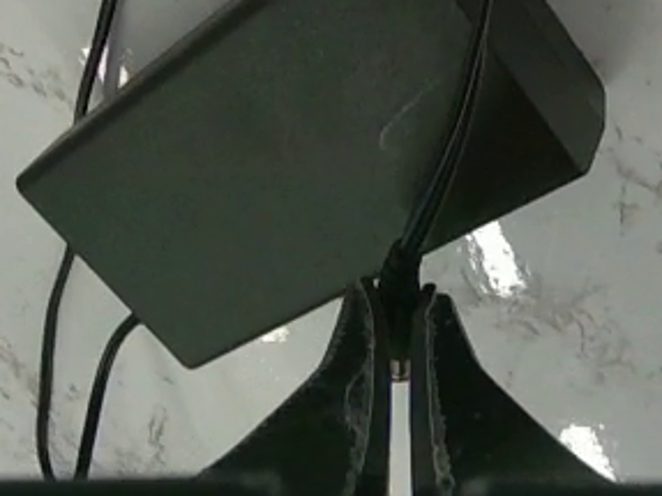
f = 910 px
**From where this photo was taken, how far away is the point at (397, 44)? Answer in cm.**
Somewhere near 14.7 cm.

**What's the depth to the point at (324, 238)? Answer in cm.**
17.4 cm or so.

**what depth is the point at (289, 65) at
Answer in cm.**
The camera is 15.6 cm from the point at (289, 65).

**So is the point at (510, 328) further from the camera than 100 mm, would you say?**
yes

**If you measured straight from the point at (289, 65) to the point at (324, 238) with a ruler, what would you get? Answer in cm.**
About 3.5 cm apart.

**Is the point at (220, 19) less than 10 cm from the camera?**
no

